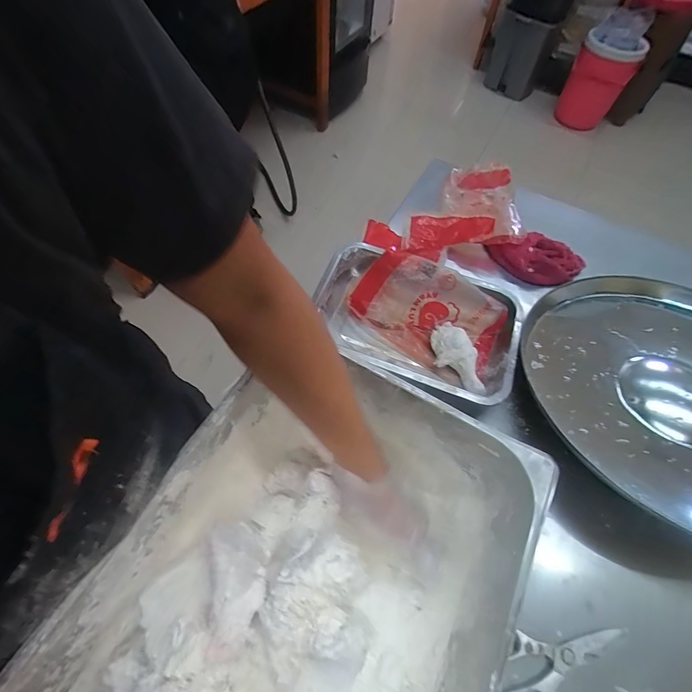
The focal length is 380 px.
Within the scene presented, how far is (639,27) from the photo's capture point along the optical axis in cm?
191.3

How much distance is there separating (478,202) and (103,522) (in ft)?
2.557

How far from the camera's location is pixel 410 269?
601 millimetres

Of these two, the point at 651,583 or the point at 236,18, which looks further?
the point at 236,18

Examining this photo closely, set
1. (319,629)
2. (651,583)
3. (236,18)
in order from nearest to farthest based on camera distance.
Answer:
(319,629) < (651,583) < (236,18)

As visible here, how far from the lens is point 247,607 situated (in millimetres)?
337

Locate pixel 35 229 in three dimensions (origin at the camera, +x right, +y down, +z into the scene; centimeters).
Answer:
(-12.6, -4.7, 15.7)

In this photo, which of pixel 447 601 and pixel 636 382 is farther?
pixel 636 382

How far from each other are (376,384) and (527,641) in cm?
32.0

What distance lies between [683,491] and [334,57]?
2372 millimetres

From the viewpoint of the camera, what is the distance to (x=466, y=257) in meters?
0.712

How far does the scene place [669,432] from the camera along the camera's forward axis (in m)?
0.516

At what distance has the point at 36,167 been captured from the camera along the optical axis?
0.499 ft

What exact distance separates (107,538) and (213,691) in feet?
0.556

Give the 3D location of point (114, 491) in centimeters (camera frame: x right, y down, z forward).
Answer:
(-16.5, 10.4, 27.4)

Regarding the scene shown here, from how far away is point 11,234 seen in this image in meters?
0.149

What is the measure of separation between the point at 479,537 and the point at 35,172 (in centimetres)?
47.1

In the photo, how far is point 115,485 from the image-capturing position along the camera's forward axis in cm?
27.3

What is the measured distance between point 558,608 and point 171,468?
0.447 metres

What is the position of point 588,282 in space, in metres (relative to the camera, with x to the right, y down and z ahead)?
(0.418, -0.110, 0.662)

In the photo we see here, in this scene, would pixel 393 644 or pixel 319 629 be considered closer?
pixel 319 629

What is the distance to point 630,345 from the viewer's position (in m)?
0.618

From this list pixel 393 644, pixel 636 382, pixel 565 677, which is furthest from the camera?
pixel 636 382
